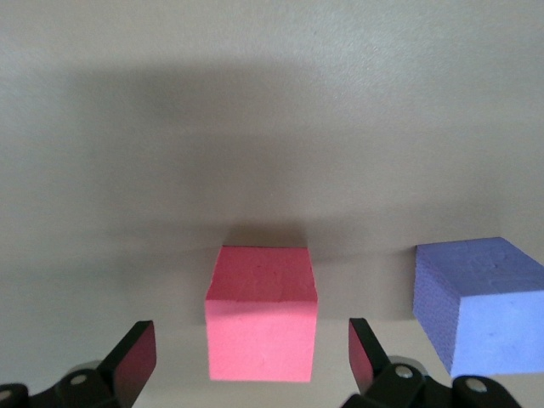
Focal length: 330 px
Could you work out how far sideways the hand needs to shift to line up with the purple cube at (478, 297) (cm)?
right: 12.1
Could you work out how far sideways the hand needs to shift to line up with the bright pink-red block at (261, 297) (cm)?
right: 0.4
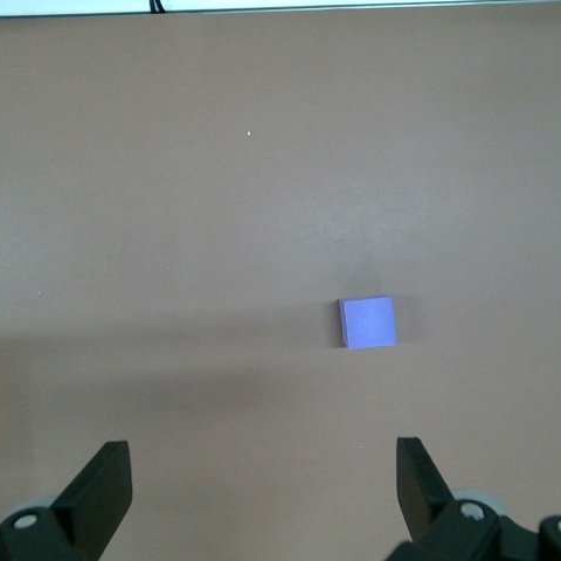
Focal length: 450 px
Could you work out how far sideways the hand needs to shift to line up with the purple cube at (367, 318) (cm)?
right: 10.5
